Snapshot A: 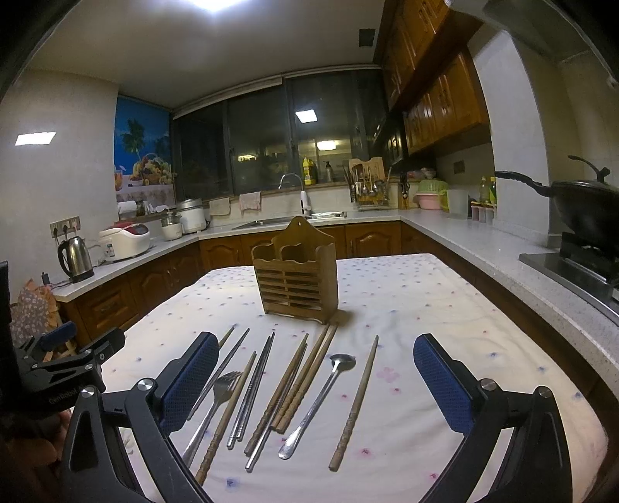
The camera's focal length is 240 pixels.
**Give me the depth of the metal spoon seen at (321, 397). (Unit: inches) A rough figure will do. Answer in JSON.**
{"estimate_in": 10}

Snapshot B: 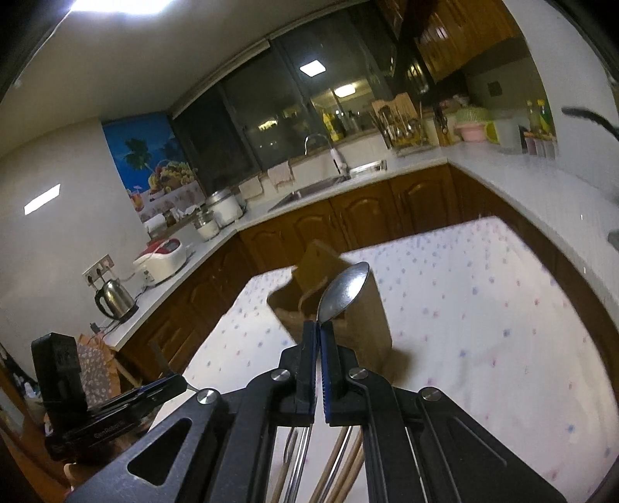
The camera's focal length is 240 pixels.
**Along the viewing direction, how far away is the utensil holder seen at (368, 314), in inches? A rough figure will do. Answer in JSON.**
{"estimate_in": 11}

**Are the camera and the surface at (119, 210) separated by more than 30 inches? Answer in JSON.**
{"estimate": true}

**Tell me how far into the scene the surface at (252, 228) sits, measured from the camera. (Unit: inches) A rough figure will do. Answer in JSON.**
{"estimate_in": 61}

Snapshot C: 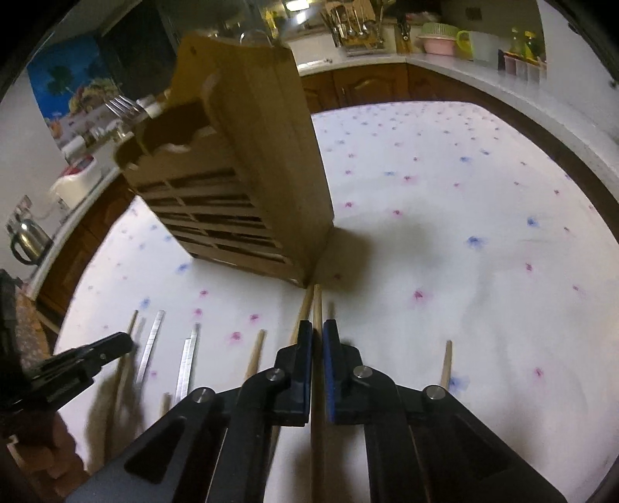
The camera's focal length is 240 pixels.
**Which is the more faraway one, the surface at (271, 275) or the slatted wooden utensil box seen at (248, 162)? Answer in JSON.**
{"estimate": "surface at (271, 275)"}

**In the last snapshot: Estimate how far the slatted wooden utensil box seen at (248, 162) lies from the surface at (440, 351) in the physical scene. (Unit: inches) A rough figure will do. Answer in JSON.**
{"estimate_in": 5}

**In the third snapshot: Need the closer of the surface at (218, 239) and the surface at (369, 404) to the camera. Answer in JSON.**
{"estimate": "surface at (369, 404)"}

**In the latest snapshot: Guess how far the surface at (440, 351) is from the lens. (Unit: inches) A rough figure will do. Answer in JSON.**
{"estimate_in": 4}

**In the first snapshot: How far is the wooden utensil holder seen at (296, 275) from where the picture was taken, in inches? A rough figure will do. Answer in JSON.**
{"estimate_in": 16}

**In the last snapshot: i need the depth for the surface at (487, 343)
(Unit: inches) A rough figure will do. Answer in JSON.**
{"estimate_in": 4}

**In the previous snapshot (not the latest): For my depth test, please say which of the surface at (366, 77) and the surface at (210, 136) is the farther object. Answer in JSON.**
{"estimate": "surface at (210, 136)"}

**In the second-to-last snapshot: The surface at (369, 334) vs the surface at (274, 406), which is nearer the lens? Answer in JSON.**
{"estimate": "surface at (274, 406)"}

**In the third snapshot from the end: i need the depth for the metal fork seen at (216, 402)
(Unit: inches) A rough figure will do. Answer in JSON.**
{"estimate_in": 10}

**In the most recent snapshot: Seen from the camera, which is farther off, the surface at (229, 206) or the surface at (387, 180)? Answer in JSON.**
{"estimate": "surface at (387, 180)"}

